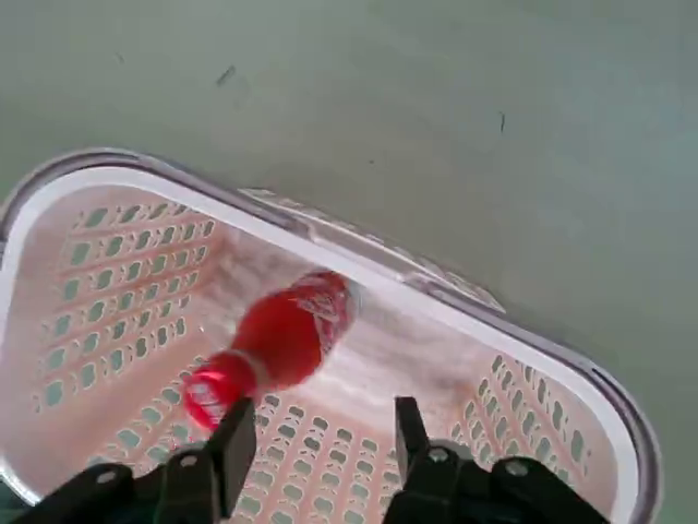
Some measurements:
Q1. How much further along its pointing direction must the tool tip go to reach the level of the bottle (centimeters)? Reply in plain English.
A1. Estimated 6.9 cm.

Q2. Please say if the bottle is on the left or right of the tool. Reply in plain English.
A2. For the bottle, it's left.

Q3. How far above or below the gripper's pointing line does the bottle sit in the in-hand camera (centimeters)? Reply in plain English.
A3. Around 1.2 cm up, I think.

